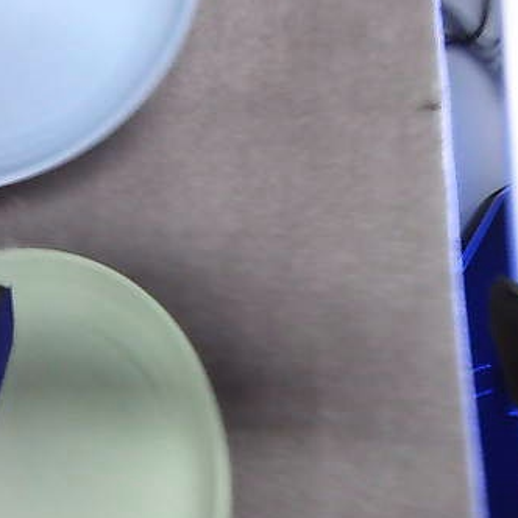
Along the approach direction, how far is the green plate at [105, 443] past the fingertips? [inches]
about 5.5 inches
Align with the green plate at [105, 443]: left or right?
left
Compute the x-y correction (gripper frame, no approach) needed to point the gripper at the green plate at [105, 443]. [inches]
left 2.6 inches; down 6.2 inches
